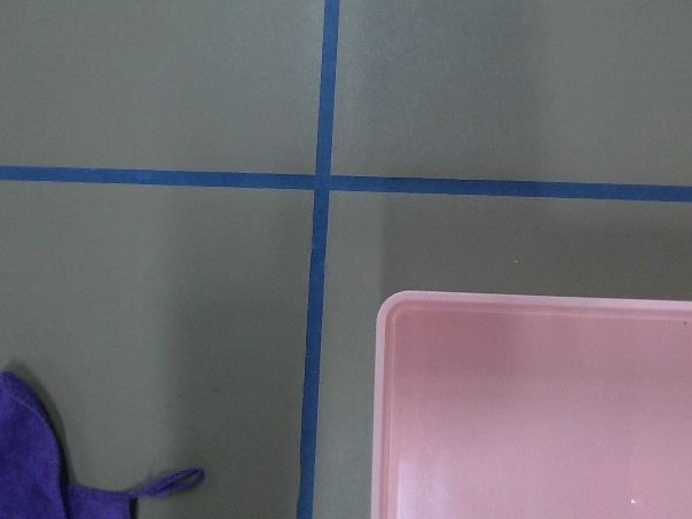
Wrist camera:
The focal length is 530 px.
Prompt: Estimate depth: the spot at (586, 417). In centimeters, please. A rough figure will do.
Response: 32 centimeters.

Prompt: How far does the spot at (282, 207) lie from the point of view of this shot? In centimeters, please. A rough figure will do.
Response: 35 centimeters.

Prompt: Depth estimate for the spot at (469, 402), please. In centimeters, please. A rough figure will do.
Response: 33 centimeters.

